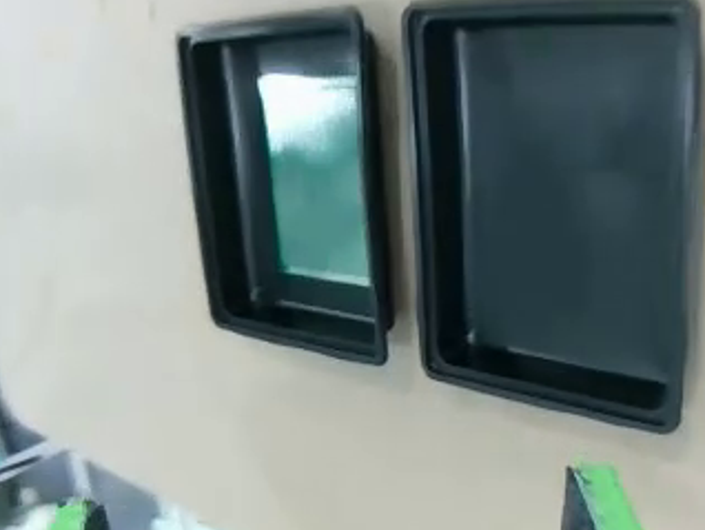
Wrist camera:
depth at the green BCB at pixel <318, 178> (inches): 18.1
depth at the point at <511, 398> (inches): 15.1
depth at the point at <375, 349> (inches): 16.9
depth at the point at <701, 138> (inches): 12.6
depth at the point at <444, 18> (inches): 13.9
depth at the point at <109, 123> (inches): 22.6
